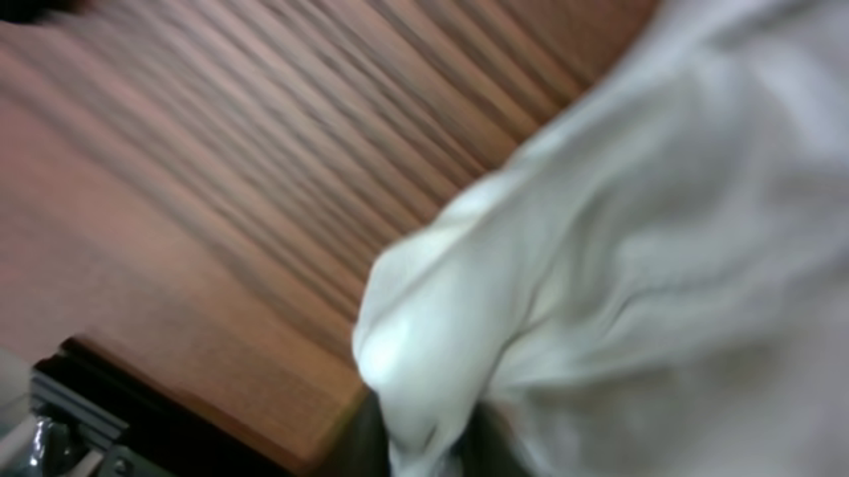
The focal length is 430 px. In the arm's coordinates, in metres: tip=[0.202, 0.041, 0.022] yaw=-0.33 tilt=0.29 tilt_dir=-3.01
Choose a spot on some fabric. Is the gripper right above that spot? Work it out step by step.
Fabric: pixel (612, 298)
Spot straight below the gripper: (449, 305)
Gap right in the image: about 0.041 m
Gap up in the image: about 0.010 m
Image right, in the arm's axes = (cos(yaw), sin(yaw)) = (cos(-0.33), sin(-0.33)) = (0.946, -0.324)
Image up, in the arm's axes = (-sin(yaw), cos(yaw)) = (0.324, 0.946)
Move = gap right * image right + gap up * image up = 0.041 * (0.946, -0.324) + 0.010 * (0.324, 0.946) = (0.042, -0.004) m
Goal = tip + move = (0.202, 0.041) + (0.042, -0.004) = (0.244, 0.037) m
Length of the move = sqrt(0.042^2 + (-0.004)^2) = 0.042 m
Lined up (within 0.02 m)? 0.042 >= 0.02, so no
